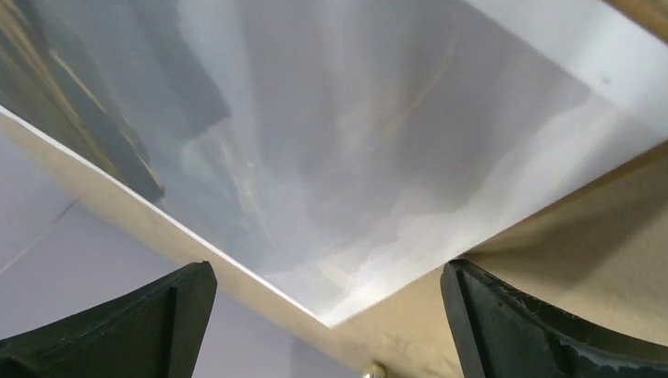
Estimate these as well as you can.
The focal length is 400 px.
What distance is the spot at pixel <314, 371> from the camera at?
0.50 metres.

How much distance separates the camera from the spot at pixel <572, 206>?
0.10 metres.

Assess if the spot at pixel <165, 53> is at a larger distance from the camera than the spot at pixel <190, 344>. Reply YES or NO.
YES.

camera to the spot at pixel <136, 373> distance pls
0.09 metres.

the spot at pixel <163, 352> or the spot at pixel <613, 126> nearer to camera
The spot at pixel <613, 126>.

What's the distance between the spot at pixel <163, 352> and the spot at pixel <314, 371>?
0.43 metres.

